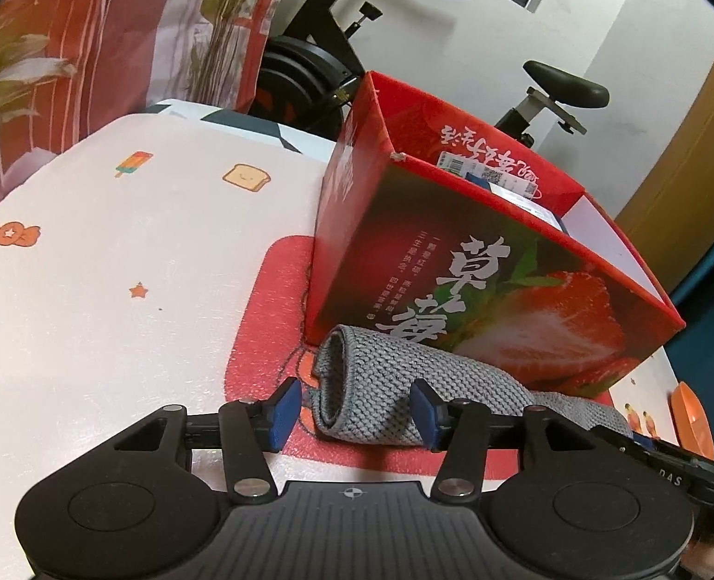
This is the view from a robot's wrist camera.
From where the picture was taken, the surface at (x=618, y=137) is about 25.7 inches away.
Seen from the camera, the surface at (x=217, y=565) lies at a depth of 1.4 inches.
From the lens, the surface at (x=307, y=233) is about 11.0 inches away.
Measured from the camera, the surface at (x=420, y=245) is 6.0 inches away.
